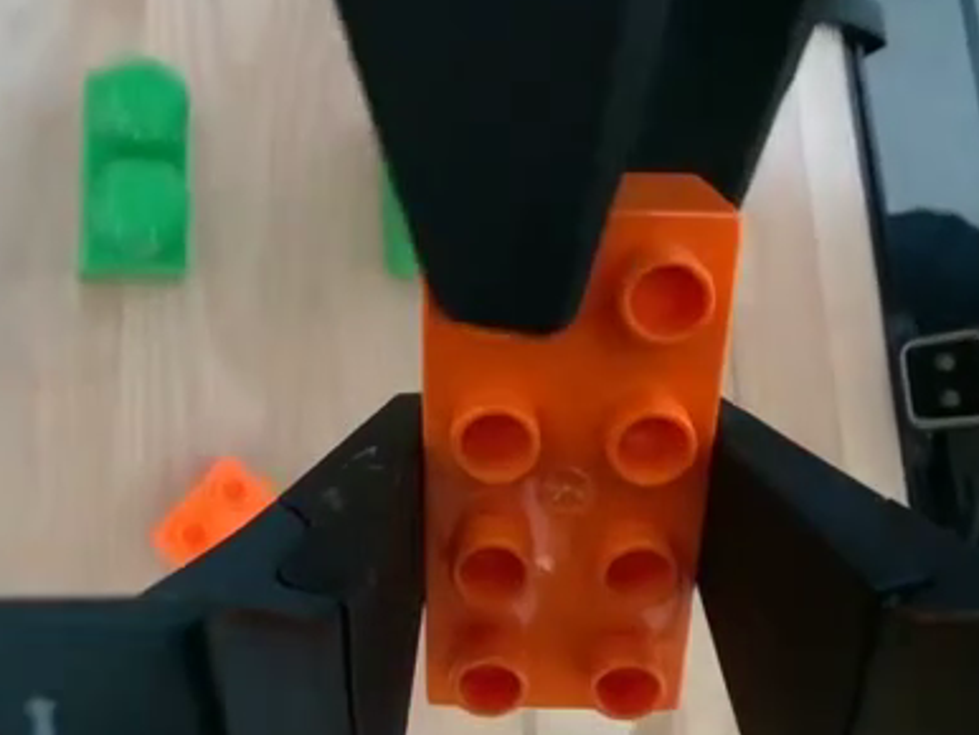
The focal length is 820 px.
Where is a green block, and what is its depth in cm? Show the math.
Position in the image: (133, 163)
Endpoints: (132, 276), (139, 58)
Apparent size = √((139 − 132)² + (276 − 58)²) = 218 px
True size ≈ 6.3 cm
Distance from the camera = focal length × true size / apparent size = 820 × 6.3 / 218 = 23.7 cm
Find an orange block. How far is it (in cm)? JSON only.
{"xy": [229, 498], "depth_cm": 23.8}
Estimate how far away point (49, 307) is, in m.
0.24
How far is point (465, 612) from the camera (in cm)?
9.1
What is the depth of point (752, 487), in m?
0.08
